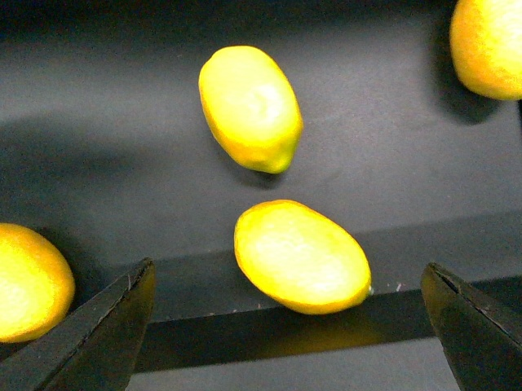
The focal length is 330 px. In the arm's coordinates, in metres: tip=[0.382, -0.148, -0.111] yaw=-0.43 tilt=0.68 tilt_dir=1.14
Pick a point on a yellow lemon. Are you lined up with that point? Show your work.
Yellow lemon: at (302, 257)
Where the gripper would land if it went straight down: (274, 262)
Gap right in the picture ≈ 0.014 m
Gap up in the picture ≈ 0.003 m
Picture right, in the arm's axes = (cos(yaw), sin(yaw)) = (cos(-0.43), sin(-0.43)) = (0.909, -0.417)
Picture up, in the arm's axes = (-sin(yaw), cos(yaw)) = (0.417, 0.909)
Move = gap right × picture right + gap up × picture up = 0.014 × (0.909, -0.417) + 0.003 × (0.417, 0.909) = (0.014, -0.003) m
Target = tip + move = (0.382, -0.148) + (0.014, -0.003) = (0.396, -0.151) m
Length of the move = √(0.014² + (-0.003)²) = 0.014 m
Lined up (within 0.02 m)? 0.014 < 0.02, so yes
